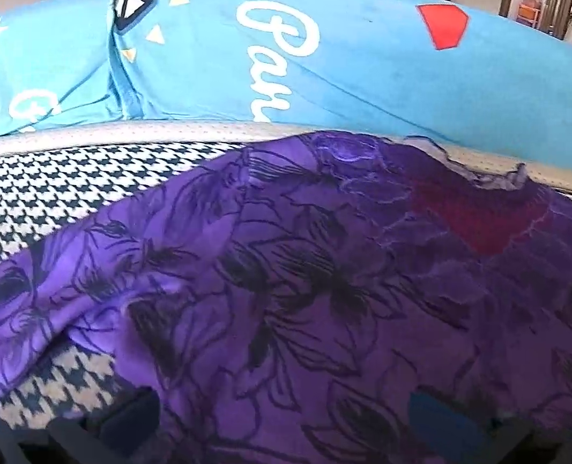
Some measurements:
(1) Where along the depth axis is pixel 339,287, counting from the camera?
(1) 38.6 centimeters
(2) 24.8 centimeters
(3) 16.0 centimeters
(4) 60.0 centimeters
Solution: (2) 24.8 centimeters
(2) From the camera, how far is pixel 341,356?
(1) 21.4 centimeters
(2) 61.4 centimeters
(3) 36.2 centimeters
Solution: (1) 21.4 centimeters
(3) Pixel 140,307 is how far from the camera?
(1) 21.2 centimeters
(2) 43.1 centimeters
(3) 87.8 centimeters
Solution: (1) 21.2 centimeters
